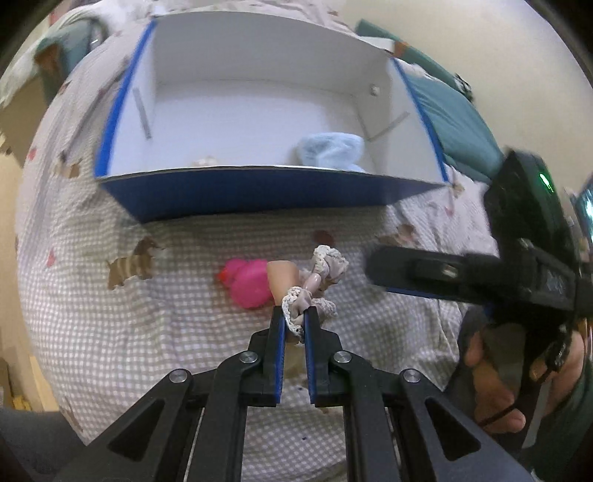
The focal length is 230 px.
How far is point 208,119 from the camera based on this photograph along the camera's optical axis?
0.836 ft

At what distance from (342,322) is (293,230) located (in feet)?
0.378

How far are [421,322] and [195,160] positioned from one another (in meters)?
0.341

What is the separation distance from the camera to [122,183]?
0.123 metres

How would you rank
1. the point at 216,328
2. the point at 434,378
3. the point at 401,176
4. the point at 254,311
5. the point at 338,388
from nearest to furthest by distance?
1. the point at 338,388
2. the point at 216,328
3. the point at 254,311
4. the point at 434,378
5. the point at 401,176

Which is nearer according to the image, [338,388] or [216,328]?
[338,388]

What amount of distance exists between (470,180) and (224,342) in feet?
2.296

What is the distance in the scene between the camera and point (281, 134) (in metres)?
0.289

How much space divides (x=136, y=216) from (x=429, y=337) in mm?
363

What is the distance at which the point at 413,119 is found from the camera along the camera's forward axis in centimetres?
24.2

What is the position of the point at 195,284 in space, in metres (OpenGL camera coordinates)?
(-0.091, -0.030, -0.197)

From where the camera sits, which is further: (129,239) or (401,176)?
(401,176)

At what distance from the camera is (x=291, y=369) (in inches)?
6.86

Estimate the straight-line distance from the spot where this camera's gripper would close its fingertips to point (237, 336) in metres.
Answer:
0.073

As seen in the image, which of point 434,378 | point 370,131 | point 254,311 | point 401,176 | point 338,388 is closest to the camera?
point 338,388

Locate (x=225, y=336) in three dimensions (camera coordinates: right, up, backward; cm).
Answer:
(-5.6, -6.8, -17.2)

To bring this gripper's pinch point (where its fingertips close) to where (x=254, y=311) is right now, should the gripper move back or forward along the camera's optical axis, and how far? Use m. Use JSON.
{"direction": "forward", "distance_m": 0.067}

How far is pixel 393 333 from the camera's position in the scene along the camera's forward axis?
8.79 inches

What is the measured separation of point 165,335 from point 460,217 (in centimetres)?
52.6

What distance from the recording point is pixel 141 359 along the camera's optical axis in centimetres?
13.9

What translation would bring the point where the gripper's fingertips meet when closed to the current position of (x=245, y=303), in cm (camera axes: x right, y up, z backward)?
(-4.1, -0.9, -5.9)

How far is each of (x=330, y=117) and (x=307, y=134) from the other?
0.067 meters

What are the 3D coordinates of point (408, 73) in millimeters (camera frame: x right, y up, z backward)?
(469, 729, -630)

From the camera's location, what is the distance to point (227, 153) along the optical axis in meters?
0.258

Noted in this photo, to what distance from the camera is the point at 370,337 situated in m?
0.212

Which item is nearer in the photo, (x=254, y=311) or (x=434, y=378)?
(x=254, y=311)

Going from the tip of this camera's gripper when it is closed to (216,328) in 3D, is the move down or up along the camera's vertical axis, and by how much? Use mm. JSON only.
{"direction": "down", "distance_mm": 28}
